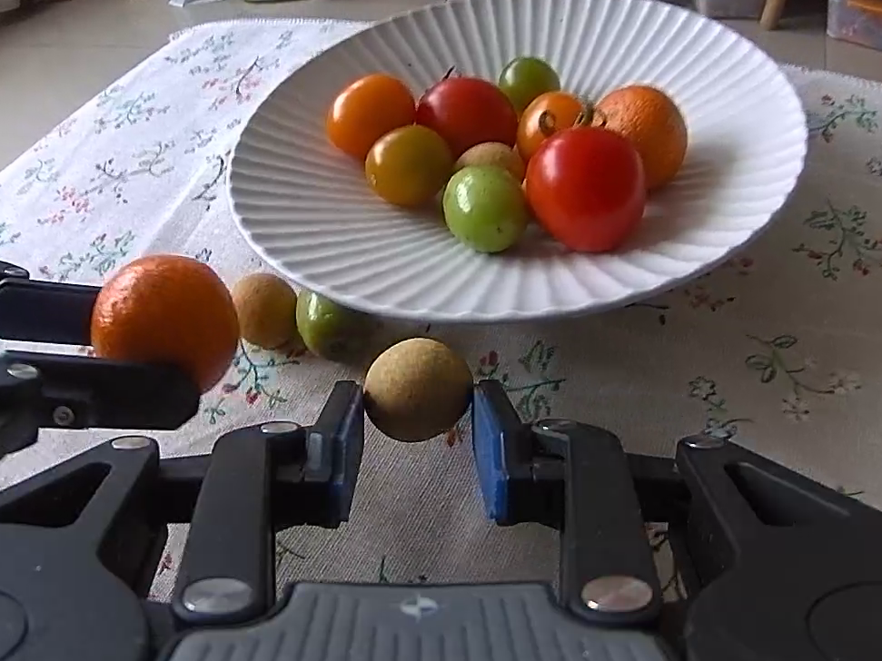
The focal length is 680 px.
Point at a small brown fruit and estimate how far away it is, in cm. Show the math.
Pixel: (418, 389)
Opposite edges: (418, 338), (418, 442)
Size in the image = 442 - 338 = 104 px
True size ≈ 2.2 cm
Distance from the camera = focal length * true size / size in the image = 680 * 2.2 / 104 = 14.4 cm
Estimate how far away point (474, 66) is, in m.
0.29
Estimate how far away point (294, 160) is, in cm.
24.6
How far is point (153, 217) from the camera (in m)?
0.29
